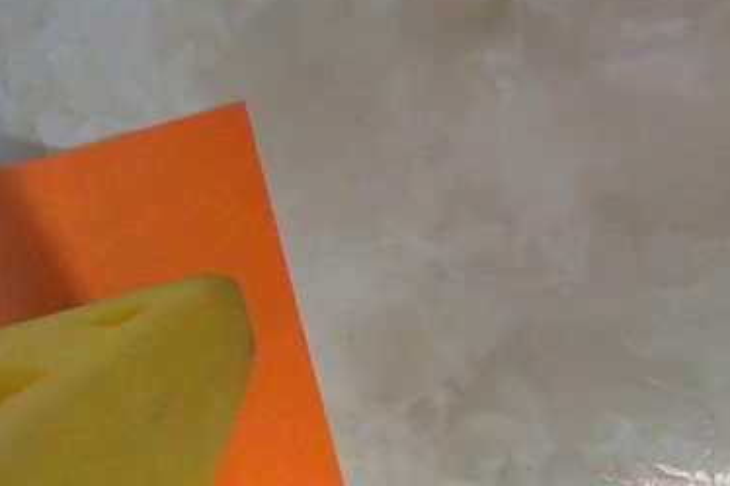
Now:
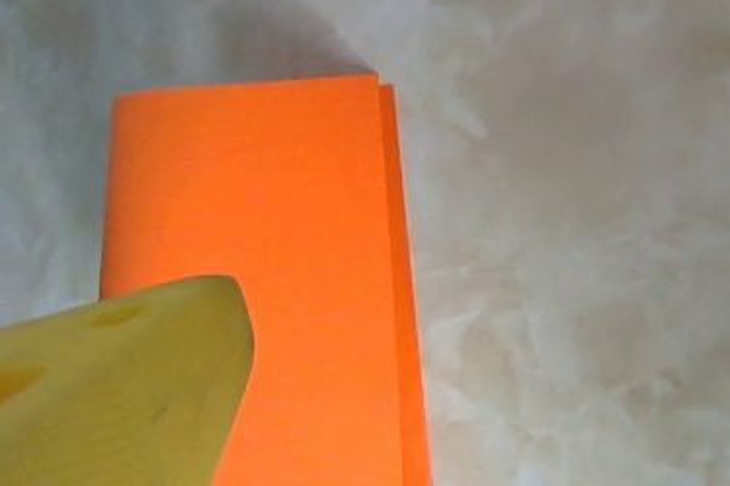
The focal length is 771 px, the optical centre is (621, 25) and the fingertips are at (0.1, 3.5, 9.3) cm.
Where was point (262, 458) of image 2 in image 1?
out of view
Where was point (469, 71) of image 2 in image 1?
[204, 66]
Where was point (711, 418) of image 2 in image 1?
[497, 424]
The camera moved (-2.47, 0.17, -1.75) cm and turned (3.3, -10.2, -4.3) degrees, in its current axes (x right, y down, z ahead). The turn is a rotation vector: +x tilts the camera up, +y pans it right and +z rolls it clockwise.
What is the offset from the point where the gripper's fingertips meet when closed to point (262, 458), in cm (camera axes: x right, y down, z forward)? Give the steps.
Same point in image 1: out of view, so can't triangulate
Estimated depth ≈ 20.3 cm
Right of the camera ≈ -9.6 cm
Down from the camera ≈ 11.6 cm
From the fingertips = (right, down, depth) − fingertips = (-9.6, 11.6, 20.3) − (0.1, 3.5, 9.3) = (-9.7, 8.1, 11.0) cm
Is that point where the fingertips would close? no
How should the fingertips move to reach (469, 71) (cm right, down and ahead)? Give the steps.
Same point in image 1: (204, 66)
Lens distortion: small
Corrected for the turn = (204, 66) rotated by (-3.3, 10.2, 4.3) degrees = (363, 82)
Disparity in x = 363 − 469 = -106 px
Pixels from centre = 363 − 621 = -258 px
Depth = (focal length × move right − pixels from centre × move ahead) / disparity = (771 × (-2.47) − (-258) × (-1.75)) / (-106) = (-1904.37 − 451.5) / (-106) = -2355.87 / (-106) = 22.2 cm
Right of the camera = (x − centre x) × depth / focal length = (469 − 621) × 22.2 / 771 = -4.4 cm
Down from the camera = (y − centre y) × depth / focal length = (71 − 25) × 22.2 / 771 = 1.3 cm
From the fingertips = (right, down, depth) − fingertips = (-4.4, 1.3, 22.2) − (0.1, 3.5, 9.3) = (-4.5, -2.2, 12.9) cm
Is that point where the fingertips would close? no
